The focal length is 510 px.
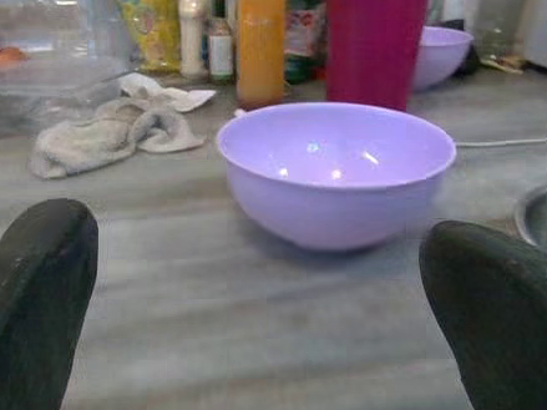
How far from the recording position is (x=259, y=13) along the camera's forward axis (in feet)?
1.614

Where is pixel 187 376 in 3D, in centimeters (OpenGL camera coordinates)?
(-3.7, -7.3, -21.3)

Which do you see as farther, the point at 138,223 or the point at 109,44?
the point at 109,44

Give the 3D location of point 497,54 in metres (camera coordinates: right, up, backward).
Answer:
(0.332, 0.224, -0.779)

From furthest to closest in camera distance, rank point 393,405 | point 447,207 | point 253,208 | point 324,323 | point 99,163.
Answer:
point 99,163 → point 447,207 → point 253,208 → point 324,323 → point 393,405

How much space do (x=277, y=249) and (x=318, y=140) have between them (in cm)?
10.0

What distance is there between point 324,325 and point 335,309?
14 millimetres

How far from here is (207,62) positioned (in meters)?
0.649

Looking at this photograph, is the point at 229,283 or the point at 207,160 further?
the point at 207,160

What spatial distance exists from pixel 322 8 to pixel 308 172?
0.338 metres

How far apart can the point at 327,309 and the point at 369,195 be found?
0.060 m

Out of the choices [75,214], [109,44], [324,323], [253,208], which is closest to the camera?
[75,214]

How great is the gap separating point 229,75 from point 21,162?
11.97 inches

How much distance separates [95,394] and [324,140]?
23.1 centimetres

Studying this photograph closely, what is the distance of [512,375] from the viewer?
0.077 metres

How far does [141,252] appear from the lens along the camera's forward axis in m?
0.294

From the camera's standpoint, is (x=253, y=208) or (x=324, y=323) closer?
(x=324, y=323)

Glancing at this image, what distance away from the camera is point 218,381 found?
0.694ft

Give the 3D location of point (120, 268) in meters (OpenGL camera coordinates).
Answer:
(-0.086, -0.036, -0.280)

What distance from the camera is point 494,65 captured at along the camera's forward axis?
73.1 cm

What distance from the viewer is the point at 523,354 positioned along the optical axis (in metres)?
0.074

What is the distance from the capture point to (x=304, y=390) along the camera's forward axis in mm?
210

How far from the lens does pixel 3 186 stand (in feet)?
1.220
